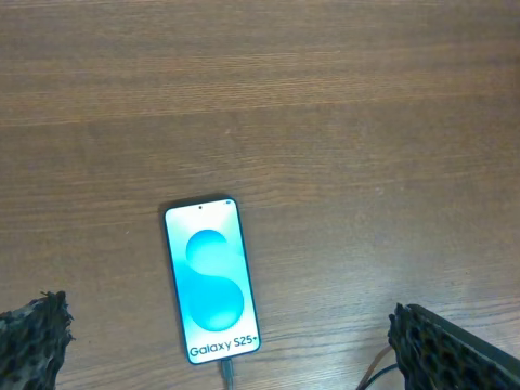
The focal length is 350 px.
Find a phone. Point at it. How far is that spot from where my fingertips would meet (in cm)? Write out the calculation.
Where the fingertips would meet: at (233, 320), depth ≈ 9.5 cm
Phone: at (200, 222), depth ≈ 35.2 cm
Forward = object depth - fingertip depth = 35.2 - 9.5 = 25.7 cm
Right of the fingertips ≈ -3.5 cm
Down from the fingertips ≈ -0.7 cm
Straight-line distance = sqrt(forward^2 + right^2 + down^2) = sqrt(25.7^2 + (-3.5)^2 + (-0.7)^2) = 25.9 cm
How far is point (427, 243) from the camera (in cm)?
40.2
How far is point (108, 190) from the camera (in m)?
0.351
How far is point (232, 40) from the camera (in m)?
0.379
